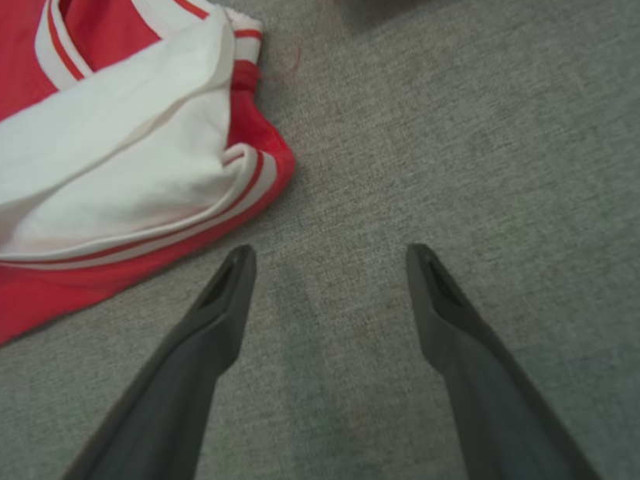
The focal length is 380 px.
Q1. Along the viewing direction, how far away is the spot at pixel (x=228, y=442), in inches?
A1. It's roughly 4.7 inches from the lens.

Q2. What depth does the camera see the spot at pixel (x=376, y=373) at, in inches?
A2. About 4.3 inches.

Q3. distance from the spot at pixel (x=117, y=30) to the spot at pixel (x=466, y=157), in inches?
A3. Somewhere around 6.2 inches.

